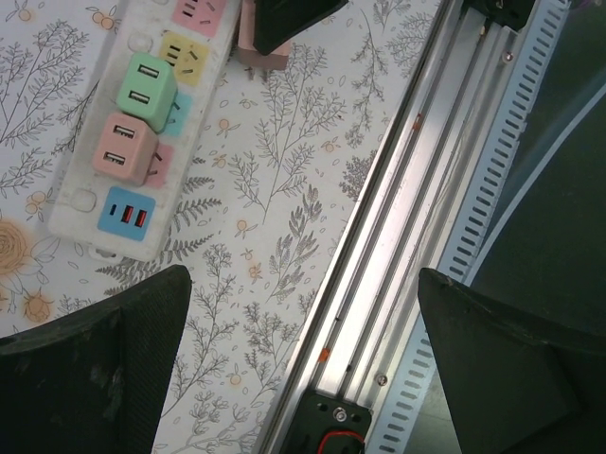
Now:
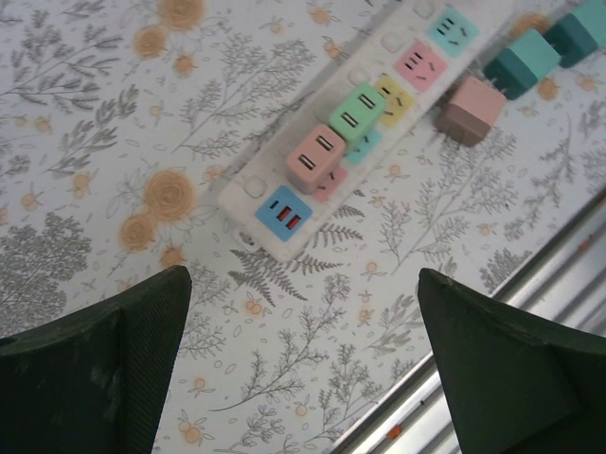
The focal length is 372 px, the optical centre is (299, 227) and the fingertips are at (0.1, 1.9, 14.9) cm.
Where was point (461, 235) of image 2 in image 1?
[311, 161]
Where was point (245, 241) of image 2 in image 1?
[106, 256]
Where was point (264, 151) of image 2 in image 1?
[75, 160]
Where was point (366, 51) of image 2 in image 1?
[136, 11]
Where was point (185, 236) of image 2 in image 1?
[39, 279]
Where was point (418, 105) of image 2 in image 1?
[214, 52]
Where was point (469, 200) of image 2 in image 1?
[304, 125]
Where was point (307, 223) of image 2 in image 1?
[155, 214]
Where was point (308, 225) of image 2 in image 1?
[157, 215]
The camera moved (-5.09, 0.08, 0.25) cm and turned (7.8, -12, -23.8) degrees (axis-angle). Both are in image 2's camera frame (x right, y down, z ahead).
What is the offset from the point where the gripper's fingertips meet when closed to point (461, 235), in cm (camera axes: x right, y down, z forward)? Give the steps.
In image 1: (311, 161)
Lens distortion: small
With the camera's turn undone = (311, 161) rotated by (-7.8, 12, 23.8) degrees = (404, 237)
Parallax in x = 404 − 461 = -57 px
Pixels from centre = 404 − 299 = 105 px
Depth = (focal length × move right − pixels from centre × move ahead) / parallax = (372 × (-5.09) − 105 × 0.25) / (-57) = (-1893.48 − 26.25) / (-57) = -1919.73 / (-57) = 33.7 cm
Right of the camera = (x − centre x) × depth / focal length = (461 − 299) × 33.7 / 372 = 14.7 cm
Down from the camera = (y − centre y) × depth / focal length = (235 − 227) × 33.7 / 372 = 0.7 cm
From the fingertips = (right, down, depth) − fingertips = (14.7, 0.7, 33.7) − (0.1, 1.9, 14.9) = (14.6, -1.2, 18.8) cm
Between the fingers? no
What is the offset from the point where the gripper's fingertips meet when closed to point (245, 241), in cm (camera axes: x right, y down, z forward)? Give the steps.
In image 1: (106, 256)
Lens distortion: small
With the camera's turn undone = (106, 256) rotated by (-7.8, 12, 23.8) degrees = (188, 242)
Parallax in x = 188 − 245 = -57 px
Pixels from centre = 188 − 299 = -111 px
Depth = (focal length × move right − pixels from centre × move ahead) / parallax = (372 × (-5.09) − (-111) × 0.25) / (-57) = (-1893.48 − (-27.75)) / (-57) = -1865.73 / (-57) = 32.7 cm
Right of the camera = (x − centre x) × depth / focal length = (245 − 299) × 32.7 / 372 = -4.7 cm
Down from the camera = (y − centre y) × depth / focal length = (241 − 227) × 32.7 / 372 = 1.2 cm
From the fingertips = (right, down, depth) − fingertips = (-4.7, 1.2, 32.7) − (0.1, 1.9, 14.9) = (-4.8, -0.7, 17.8) cm
Between the fingers? no
